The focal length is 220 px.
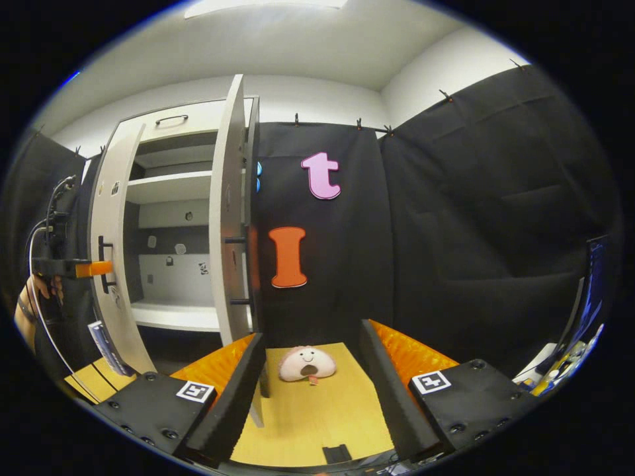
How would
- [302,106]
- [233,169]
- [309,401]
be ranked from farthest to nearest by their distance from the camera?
1. [302,106]
2. [309,401]
3. [233,169]

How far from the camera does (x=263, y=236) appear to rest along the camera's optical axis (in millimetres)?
954

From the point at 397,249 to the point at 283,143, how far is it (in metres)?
0.868

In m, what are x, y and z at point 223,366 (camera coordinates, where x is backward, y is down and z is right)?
(-0.087, 0.080, -0.050)

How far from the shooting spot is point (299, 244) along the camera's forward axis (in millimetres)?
983

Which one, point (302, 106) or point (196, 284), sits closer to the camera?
point (196, 284)

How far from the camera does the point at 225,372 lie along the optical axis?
0.267ft

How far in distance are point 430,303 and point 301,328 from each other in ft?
2.090

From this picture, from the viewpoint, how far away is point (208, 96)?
1.396 metres

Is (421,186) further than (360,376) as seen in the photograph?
Yes

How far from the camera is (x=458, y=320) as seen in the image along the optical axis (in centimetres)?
69.2

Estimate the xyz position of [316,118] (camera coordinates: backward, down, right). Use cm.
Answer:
(-165.1, -123.5, 0.6)

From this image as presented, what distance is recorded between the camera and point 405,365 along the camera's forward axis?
3.23 inches

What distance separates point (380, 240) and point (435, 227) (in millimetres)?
292

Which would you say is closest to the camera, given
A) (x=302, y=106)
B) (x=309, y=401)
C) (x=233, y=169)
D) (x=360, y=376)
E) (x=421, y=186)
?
(x=233, y=169)

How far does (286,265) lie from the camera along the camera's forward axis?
963 millimetres

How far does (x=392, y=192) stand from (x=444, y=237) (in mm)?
405

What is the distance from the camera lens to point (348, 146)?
1083mm

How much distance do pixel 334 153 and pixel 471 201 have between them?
74.1 centimetres

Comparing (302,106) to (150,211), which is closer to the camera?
(150,211)

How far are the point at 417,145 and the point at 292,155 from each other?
66.7 cm

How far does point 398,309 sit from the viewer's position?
98.1cm

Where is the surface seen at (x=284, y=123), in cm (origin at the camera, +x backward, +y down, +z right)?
(-103.3, -73.7, -18.0)
